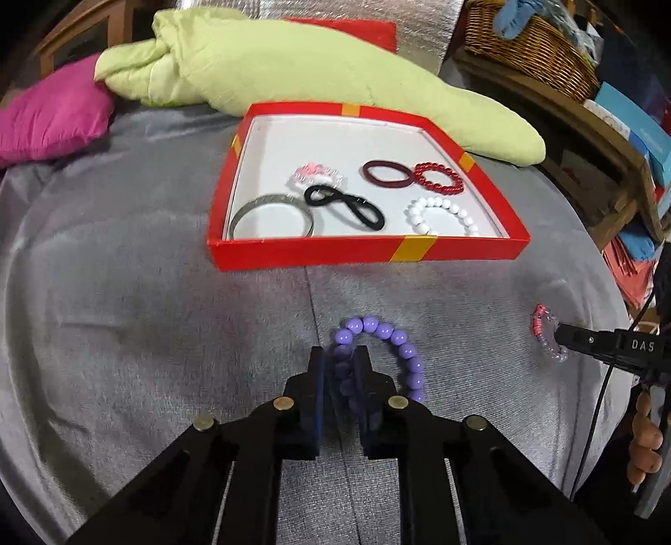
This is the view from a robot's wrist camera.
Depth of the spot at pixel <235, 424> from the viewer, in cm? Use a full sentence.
The depth of the spot at pixel <235, 424> is 6.8 cm.
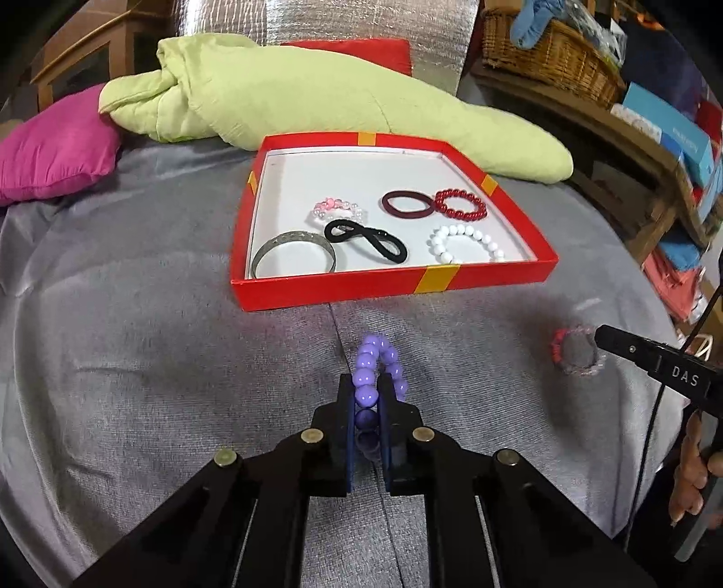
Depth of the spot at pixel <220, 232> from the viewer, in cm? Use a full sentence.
The depth of the spot at pixel <220, 232> is 22.2 cm.
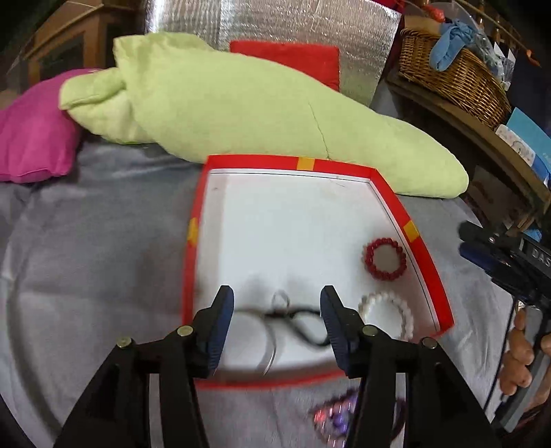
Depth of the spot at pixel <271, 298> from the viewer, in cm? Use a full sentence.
The depth of the spot at pixel <271, 298> is 18.5 cm.
